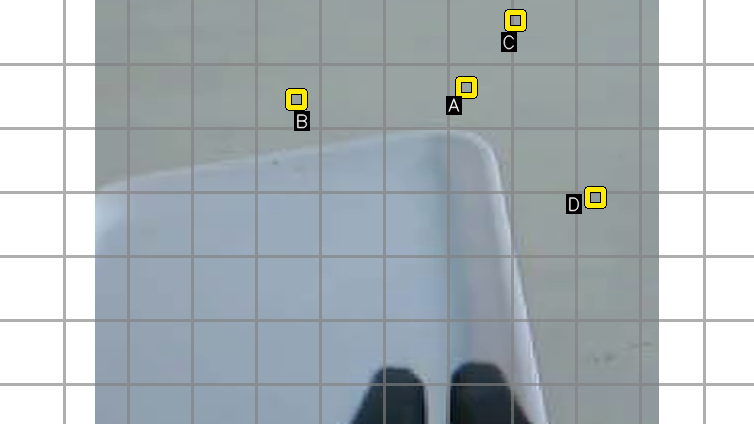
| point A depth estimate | 509 mm |
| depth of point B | 528 mm |
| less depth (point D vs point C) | point D |
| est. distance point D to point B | 182 mm |
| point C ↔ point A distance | 72 mm |
